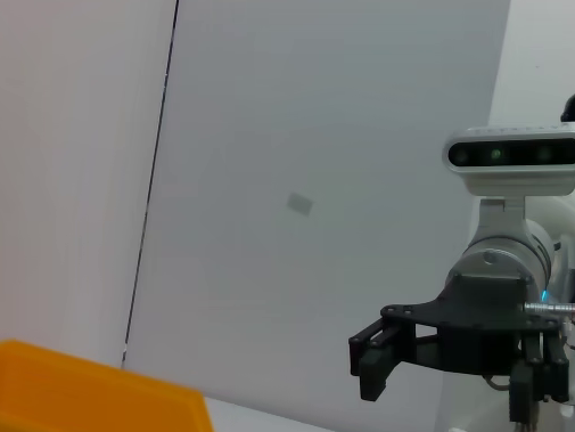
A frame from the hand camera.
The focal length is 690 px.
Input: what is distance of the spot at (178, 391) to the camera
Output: 0.535 m
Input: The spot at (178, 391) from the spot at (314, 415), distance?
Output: 0.350 m
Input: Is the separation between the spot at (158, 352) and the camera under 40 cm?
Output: no
